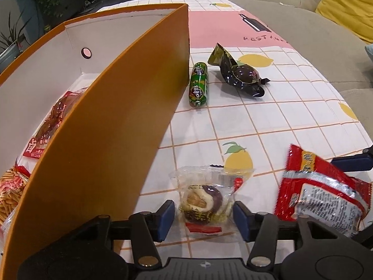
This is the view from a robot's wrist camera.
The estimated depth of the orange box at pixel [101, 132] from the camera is 0.09 m.
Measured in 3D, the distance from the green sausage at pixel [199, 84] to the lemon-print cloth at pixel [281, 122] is 0.11 m.
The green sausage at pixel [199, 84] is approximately 0.02 m in width.
